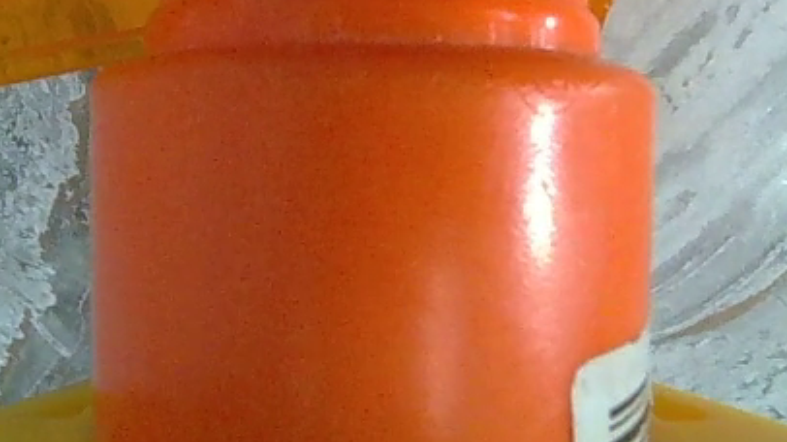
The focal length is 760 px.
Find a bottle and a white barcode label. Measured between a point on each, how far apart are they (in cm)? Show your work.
Bottle: at (373, 150), depth: about 5.0 cm
White barcode label: at (613, 382), depth: about 5.7 cm
Gap across the image: about 2.6 cm
Depth gap = 5.7 - 5.0 = 0.7 cm
Straight-line distance = sqrt(gap across the image^2 + depth gap^2) = sqrt(2.6^2 + 0.7^2) = 2.7 cm
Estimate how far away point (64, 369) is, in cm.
17.8
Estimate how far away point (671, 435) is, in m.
0.069
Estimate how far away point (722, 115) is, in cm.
11.4
